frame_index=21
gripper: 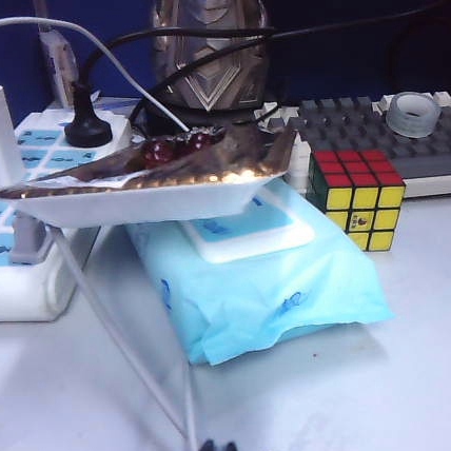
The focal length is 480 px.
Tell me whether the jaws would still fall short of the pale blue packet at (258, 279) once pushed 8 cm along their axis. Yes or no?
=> yes
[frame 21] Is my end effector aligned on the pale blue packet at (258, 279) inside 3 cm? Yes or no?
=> no
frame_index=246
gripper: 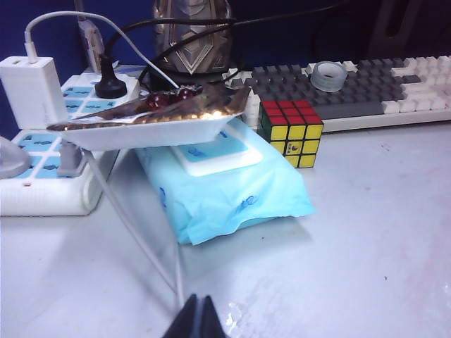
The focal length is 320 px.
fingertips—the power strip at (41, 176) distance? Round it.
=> approximately 25 cm
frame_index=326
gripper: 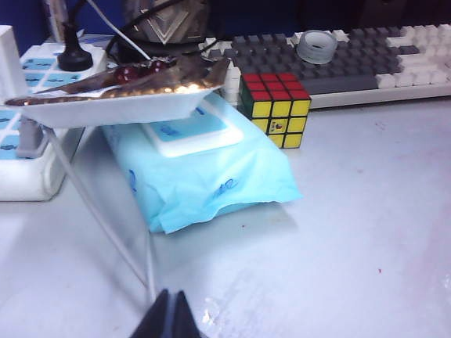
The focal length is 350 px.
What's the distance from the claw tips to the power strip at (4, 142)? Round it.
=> approximately 26 cm
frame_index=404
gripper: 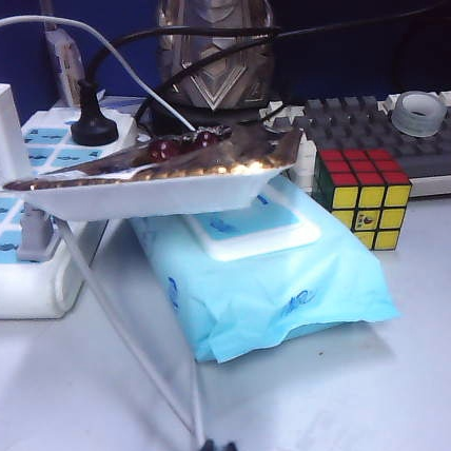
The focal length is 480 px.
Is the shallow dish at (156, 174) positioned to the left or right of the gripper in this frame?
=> left
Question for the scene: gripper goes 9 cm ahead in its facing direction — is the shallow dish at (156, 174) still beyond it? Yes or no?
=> yes
